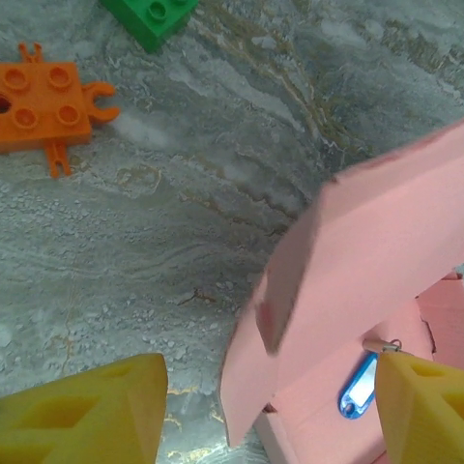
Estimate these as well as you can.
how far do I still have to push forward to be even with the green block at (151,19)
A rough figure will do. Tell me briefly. The gripper's remaining advance to be level with the green block at (151,19) is 14 centimeters.
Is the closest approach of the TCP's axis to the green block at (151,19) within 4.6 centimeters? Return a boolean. false
